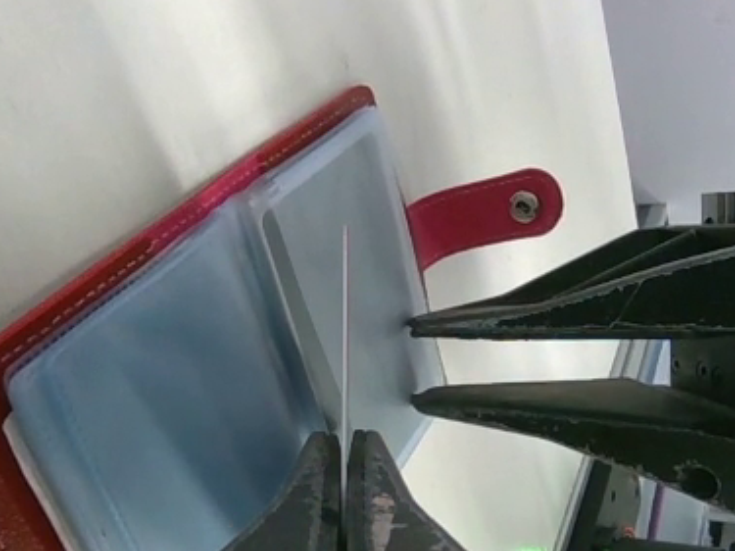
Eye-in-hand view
* **d(the surface at (330,183), the surface at (85,363)):** 8.4 centimeters
* **true distance the surface at (112,146) to the surface at (343,153):** 6.6 centimeters
* **distance from the surface at (281,246) to the surface at (575,304):** 7.3 centimeters
* **depth reading for the surface at (112,146):** 16.0 centimeters
* **the surface at (575,304) depth value:** 20.6 centimeters
* **the surface at (273,87) z-depth:** 20.6 centimeters
* **viewer distance to the surface at (330,183):** 20.6 centimeters
* **camera depth of the surface at (85,363):** 14.1 centimeters
